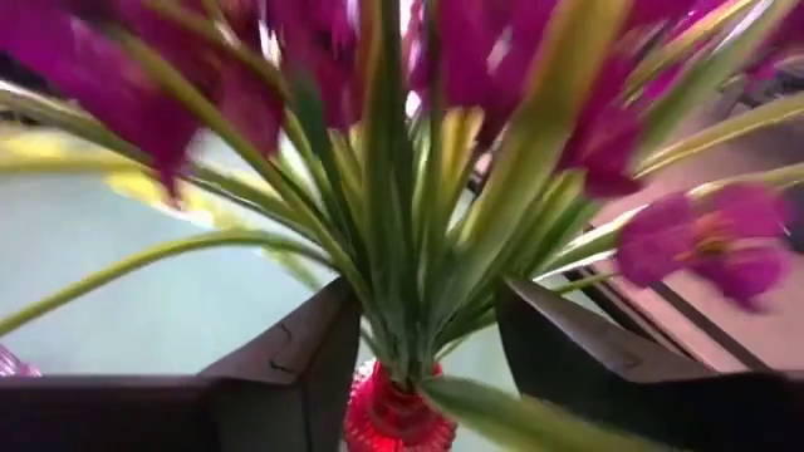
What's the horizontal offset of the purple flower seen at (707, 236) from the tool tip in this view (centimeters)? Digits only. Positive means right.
+6
